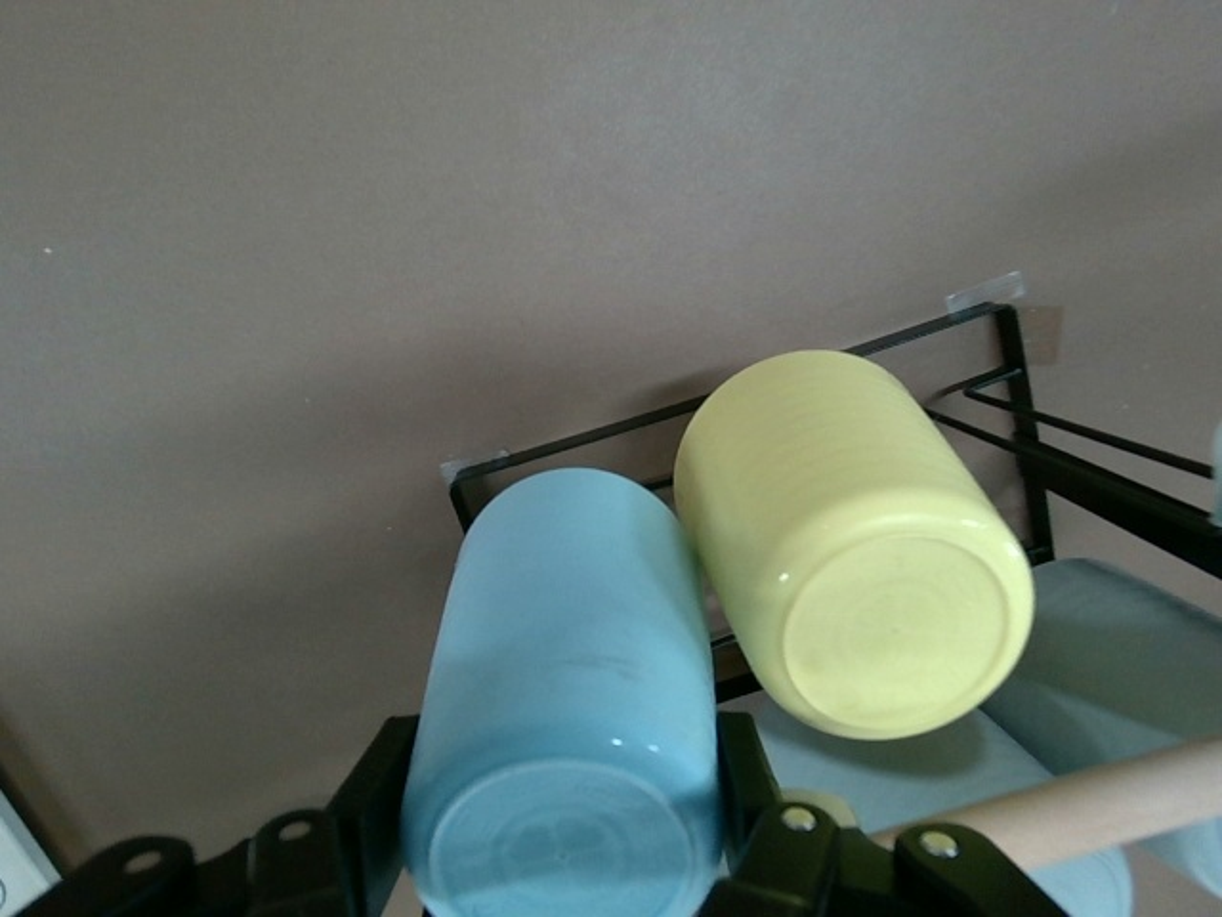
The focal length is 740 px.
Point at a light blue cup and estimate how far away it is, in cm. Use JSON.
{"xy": [562, 793], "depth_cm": 12.4}
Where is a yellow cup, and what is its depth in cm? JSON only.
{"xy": [871, 577], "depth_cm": 14.1}
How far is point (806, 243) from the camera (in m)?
0.279
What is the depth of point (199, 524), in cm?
29.4
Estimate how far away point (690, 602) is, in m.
0.174
